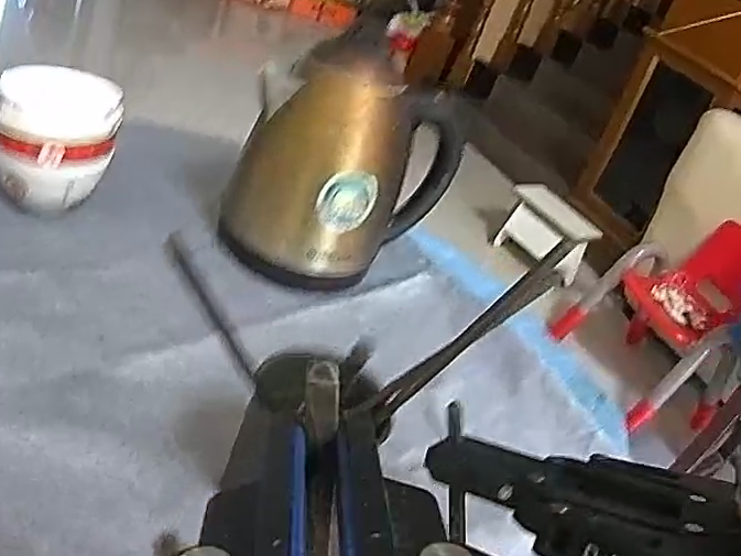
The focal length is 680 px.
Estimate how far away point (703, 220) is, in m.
1.763
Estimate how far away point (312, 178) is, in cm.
57.8
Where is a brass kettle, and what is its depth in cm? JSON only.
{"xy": [312, 195], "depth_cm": 58.2}
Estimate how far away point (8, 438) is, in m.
0.393
